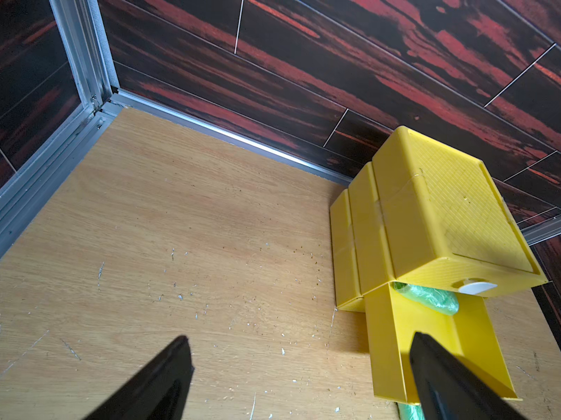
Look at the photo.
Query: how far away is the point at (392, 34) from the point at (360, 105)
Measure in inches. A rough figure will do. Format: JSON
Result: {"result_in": 4}
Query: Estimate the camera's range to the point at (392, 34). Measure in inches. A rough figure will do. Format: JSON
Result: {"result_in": 13}
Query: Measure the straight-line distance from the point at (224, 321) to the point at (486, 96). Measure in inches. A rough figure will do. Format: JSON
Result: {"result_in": 22}
